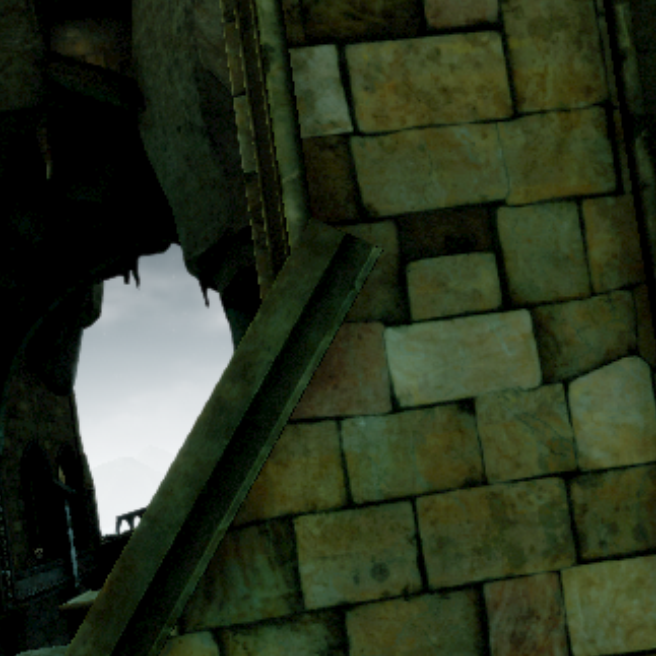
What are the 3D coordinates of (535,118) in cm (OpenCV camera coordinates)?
(96, -93, 310)

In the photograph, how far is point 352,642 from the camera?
265 cm

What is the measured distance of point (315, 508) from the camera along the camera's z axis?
2.77 metres

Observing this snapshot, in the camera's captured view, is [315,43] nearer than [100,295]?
Yes

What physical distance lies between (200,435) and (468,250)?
56.4 inches

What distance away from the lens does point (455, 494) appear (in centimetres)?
276

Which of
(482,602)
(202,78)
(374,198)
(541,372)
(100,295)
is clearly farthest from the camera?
(100,295)

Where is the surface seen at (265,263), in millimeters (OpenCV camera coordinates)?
(-276, -271, 3119)

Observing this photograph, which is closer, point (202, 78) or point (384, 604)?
point (384, 604)

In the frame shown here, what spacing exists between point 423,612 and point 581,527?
81 cm

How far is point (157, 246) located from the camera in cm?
2877

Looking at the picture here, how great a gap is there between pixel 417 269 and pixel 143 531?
5.36 feet

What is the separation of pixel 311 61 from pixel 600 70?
133 cm

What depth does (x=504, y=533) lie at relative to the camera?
2715 millimetres

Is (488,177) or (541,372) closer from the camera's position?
(541,372)

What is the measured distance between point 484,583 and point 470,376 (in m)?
0.93

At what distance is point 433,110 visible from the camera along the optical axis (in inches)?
123

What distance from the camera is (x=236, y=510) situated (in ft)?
9.06

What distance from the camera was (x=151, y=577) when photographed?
2.65 metres

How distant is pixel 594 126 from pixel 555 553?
196 cm

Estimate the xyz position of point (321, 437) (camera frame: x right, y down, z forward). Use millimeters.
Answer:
(-24, 493, 2835)

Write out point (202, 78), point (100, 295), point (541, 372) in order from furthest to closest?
point (100, 295), point (202, 78), point (541, 372)

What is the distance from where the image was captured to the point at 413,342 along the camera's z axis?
9.54 feet
